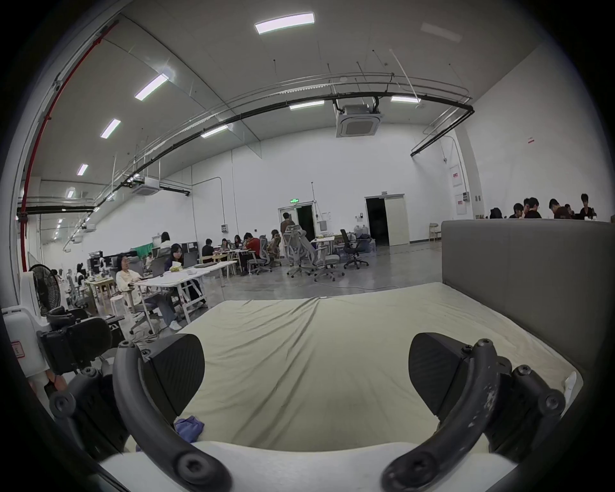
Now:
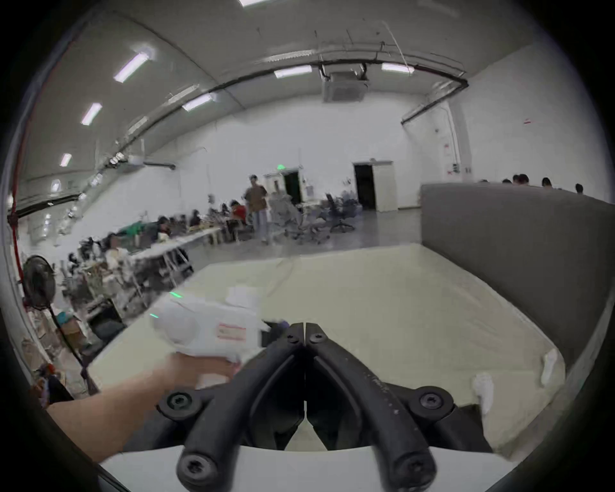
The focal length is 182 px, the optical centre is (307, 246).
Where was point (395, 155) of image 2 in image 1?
[406, 187]
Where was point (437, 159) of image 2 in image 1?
[447, 189]
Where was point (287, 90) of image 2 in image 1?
[301, 123]
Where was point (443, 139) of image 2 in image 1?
[452, 169]
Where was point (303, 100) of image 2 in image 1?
[316, 134]
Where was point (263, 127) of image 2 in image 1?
[278, 160]
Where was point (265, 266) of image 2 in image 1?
[283, 307]
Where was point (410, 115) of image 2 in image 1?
[419, 146]
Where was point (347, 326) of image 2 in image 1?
[380, 380]
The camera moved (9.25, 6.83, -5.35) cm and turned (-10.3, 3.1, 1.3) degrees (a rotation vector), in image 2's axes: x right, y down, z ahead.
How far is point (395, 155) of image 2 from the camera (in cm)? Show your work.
Same point in image 1: (406, 187)
Lens distortion: too large to triangulate
Depth ≈ 592.4 cm
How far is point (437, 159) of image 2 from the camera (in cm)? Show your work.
Same point in image 1: (447, 189)
Lens distortion: too large to triangulate
Depth ≈ 548.6 cm
